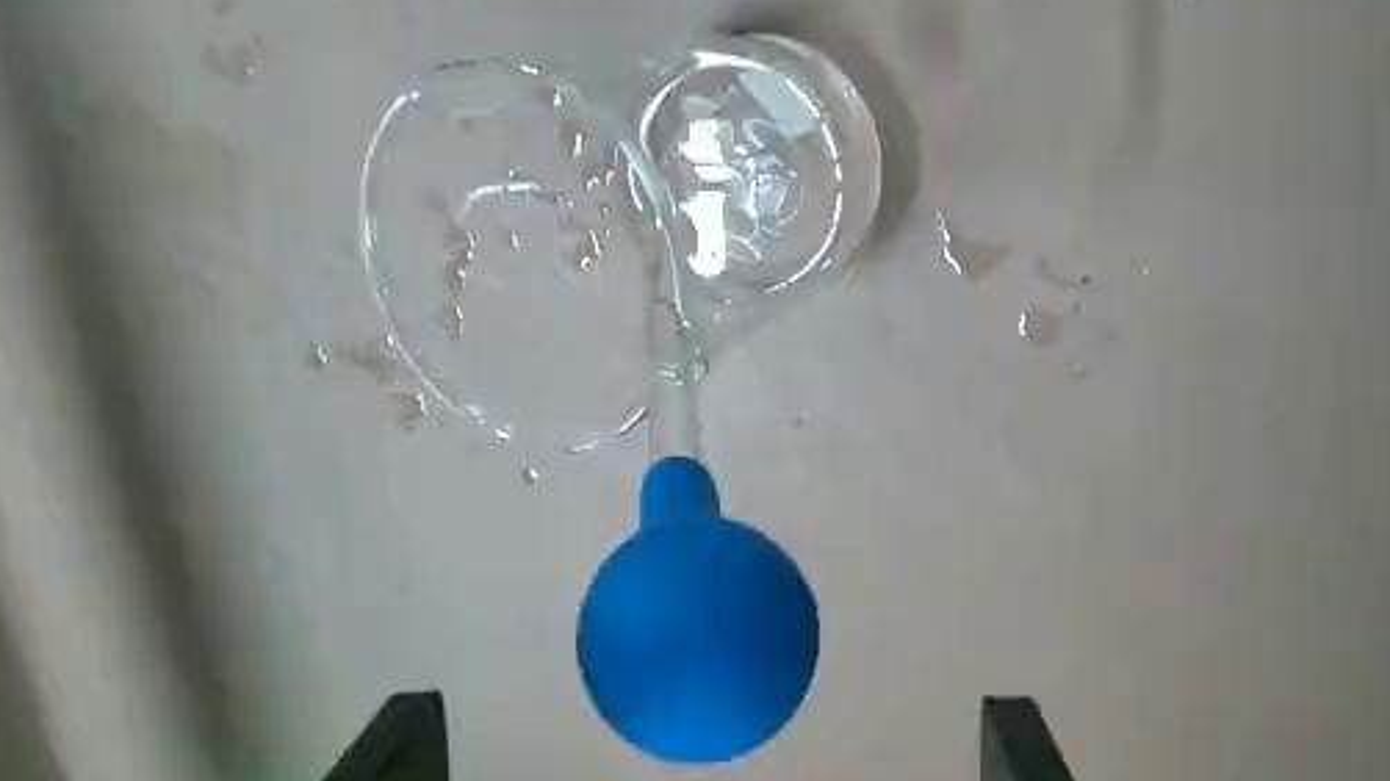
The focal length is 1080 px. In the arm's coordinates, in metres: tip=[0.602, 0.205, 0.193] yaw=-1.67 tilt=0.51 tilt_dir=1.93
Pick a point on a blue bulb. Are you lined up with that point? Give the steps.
Blue bulb: pixel (699, 618)
Going straight down, the gripper lands at: (720, 720)
Gap right in the image: about 0.002 m
Gap up in the image: about 0.022 m
Image right, in the arm's axes = (cos(yaw), sin(yaw)) = (cos(-1.67), sin(-1.67)) = (-0.099, -0.995)
Image up, in the arm's axes = (-sin(yaw), cos(yaw)) = (0.995, -0.099)
Move = gap right * image right + gap up * image up = 0.002 * (-0.099, -0.995) + 0.022 * (0.995, -0.099) = (0.022, -0.004) m
Goal = tip + move = (0.602, 0.205) + (0.022, -0.004) = (0.624, 0.201) m
Length of the move = sqrt(0.022^2 + (-0.004)^2) = 0.022 m
Lined up (within 0.02 m)? 0.022 >= 0.02, so no
